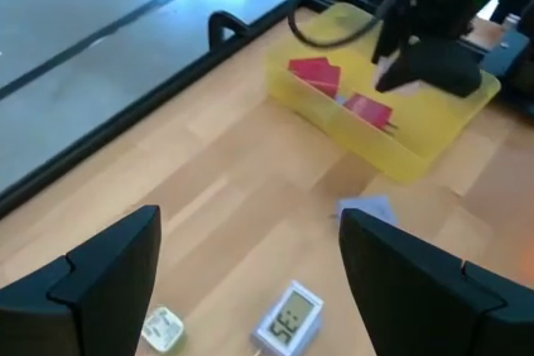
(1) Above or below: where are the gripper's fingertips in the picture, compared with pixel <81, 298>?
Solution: Above.
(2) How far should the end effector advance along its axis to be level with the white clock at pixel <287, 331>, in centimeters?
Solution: About 19.2 centimeters.
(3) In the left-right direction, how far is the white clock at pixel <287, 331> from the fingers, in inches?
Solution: Right 2.3 inches.
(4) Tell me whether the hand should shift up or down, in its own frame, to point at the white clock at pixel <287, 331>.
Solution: Down.
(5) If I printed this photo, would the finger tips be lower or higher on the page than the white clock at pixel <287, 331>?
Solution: Higher.
